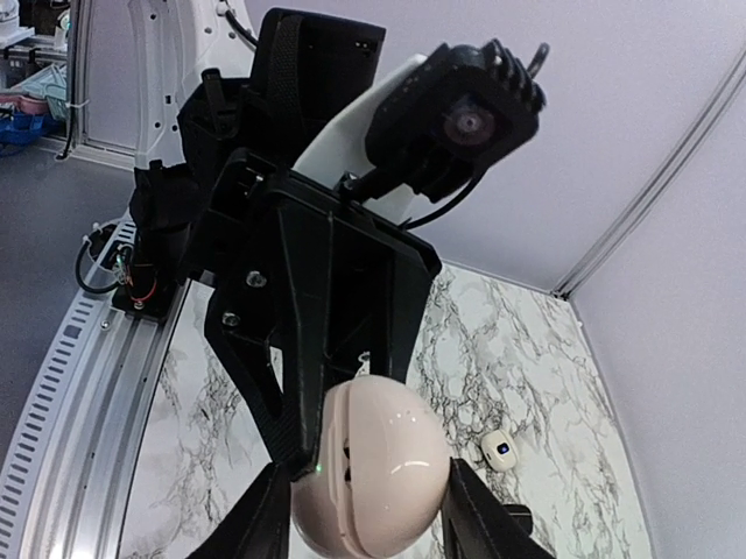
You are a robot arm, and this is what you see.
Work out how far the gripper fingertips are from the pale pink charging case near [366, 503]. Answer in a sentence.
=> The pale pink charging case near [366, 503] lies roughly 13 mm from the fingertips.
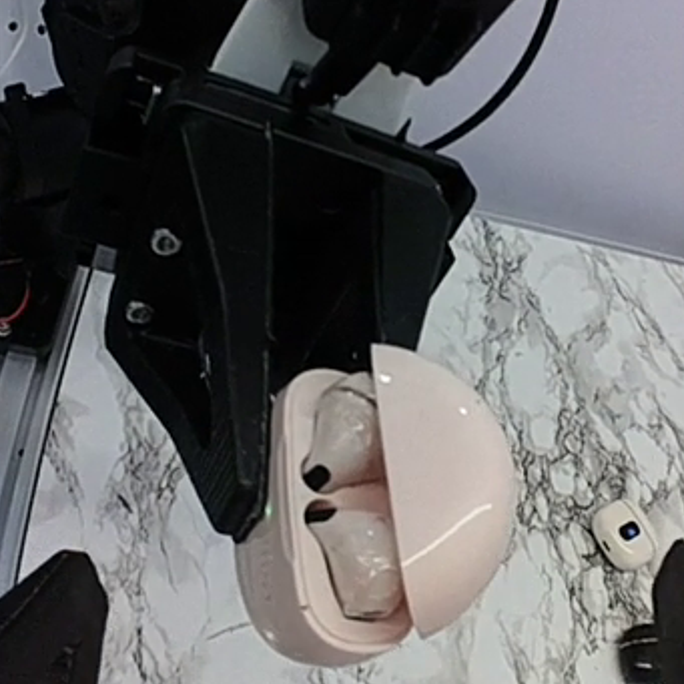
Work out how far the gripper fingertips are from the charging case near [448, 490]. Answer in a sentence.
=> The charging case near [448, 490] lies roughly 20 mm from the fingertips.
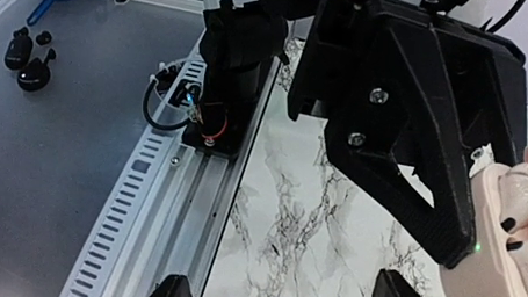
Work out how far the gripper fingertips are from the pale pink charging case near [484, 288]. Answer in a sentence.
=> The pale pink charging case near [484, 288] lies roughly 52 mm from the fingertips.
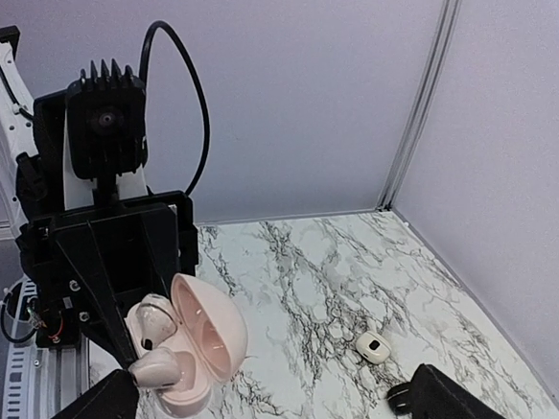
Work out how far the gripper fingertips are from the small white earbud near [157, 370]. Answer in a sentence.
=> The small white earbud near [157, 370] lies roughly 39 mm from the fingertips.
